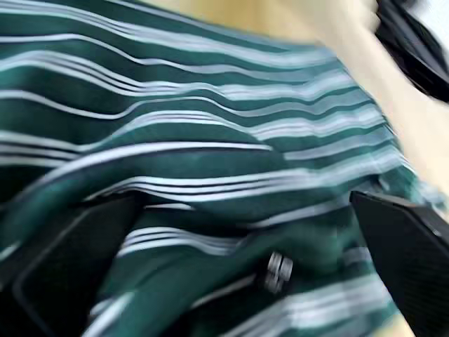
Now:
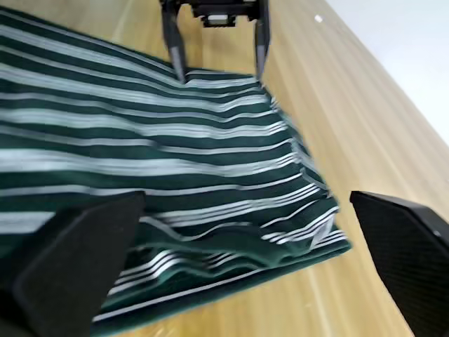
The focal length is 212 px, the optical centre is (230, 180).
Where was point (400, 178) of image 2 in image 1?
out of view
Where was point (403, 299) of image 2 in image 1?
on the gripper
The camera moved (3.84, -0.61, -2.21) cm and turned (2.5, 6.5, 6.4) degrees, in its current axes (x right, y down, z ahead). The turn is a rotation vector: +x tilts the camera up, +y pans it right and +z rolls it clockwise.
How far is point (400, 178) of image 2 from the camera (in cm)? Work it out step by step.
In image 1: out of view, so can't triangulate
Depth by eye ≈ 34.2 cm
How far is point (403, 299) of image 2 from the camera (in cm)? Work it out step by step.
In image 1: it moves with the camera, so can't triangulate
Depth by eye ≈ 6.1 cm
